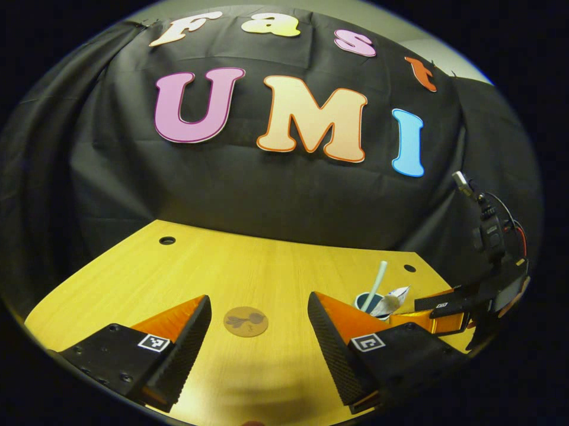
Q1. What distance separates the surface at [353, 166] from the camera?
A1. Along the camera's viewing axis, the surface at [353, 166] is 58.9 cm out.

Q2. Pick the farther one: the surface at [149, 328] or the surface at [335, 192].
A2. In this photo, of the surface at [149, 328] and the surface at [335, 192], the more distant one is the surface at [335, 192].

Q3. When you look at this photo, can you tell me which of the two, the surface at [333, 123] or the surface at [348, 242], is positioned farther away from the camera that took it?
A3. Between the surface at [348, 242] and the surface at [333, 123], the one that lies farther from the camera is the surface at [348, 242].

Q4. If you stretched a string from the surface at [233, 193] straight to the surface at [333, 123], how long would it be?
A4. A straight line from the surface at [233, 193] to the surface at [333, 123] would be 42.0 cm long.

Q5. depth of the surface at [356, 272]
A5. The surface at [356, 272] sits 54.7 cm from the camera.

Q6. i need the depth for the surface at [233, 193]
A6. The surface at [233, 193] lies at roughly 59.9 cm from the camera.

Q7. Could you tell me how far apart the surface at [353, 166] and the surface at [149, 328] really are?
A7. Measured point to point, the surface at [353, 166] and the surface at [149, 328] are 65.5 cm apart.

